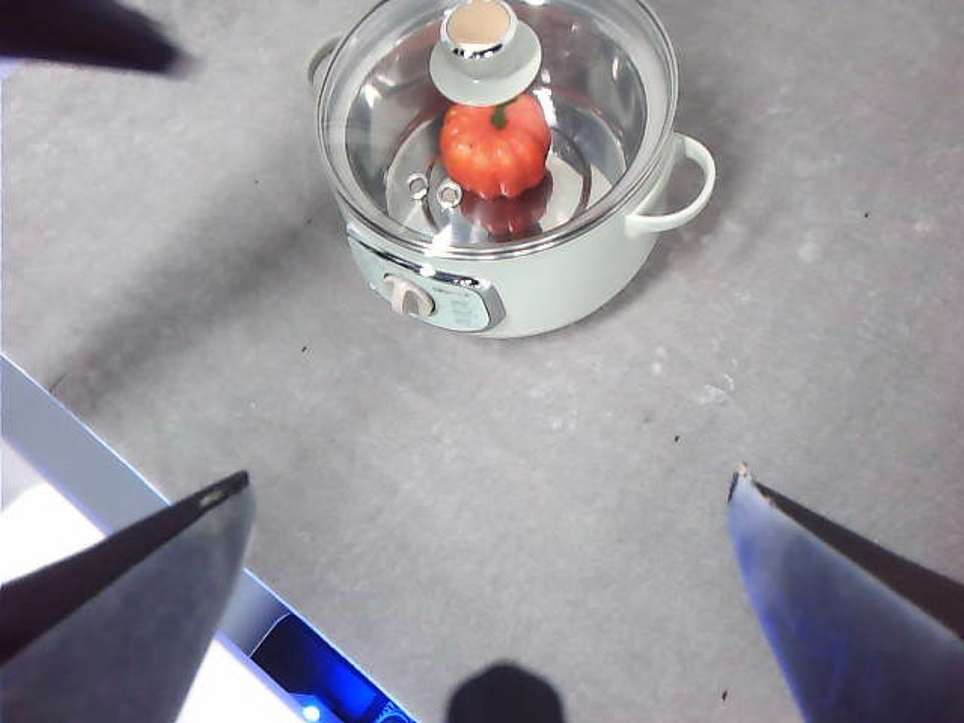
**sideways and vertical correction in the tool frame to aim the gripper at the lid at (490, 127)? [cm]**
0.2 centimeters to the left, 5.2 centimeters up

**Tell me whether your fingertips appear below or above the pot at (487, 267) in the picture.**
below

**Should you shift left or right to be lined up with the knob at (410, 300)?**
left

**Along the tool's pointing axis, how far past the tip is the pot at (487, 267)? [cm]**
29.4 centimeters

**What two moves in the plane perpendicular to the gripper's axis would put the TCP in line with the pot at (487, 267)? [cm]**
0.3 centimeters to the left, 2.6 centimeters down

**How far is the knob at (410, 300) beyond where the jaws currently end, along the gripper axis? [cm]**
32.6 centimeters

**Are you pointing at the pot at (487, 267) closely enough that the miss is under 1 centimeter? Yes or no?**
no

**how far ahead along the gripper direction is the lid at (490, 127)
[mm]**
383 millimeters

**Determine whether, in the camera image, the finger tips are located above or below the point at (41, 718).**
above

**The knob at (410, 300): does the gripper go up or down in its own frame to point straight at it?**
down

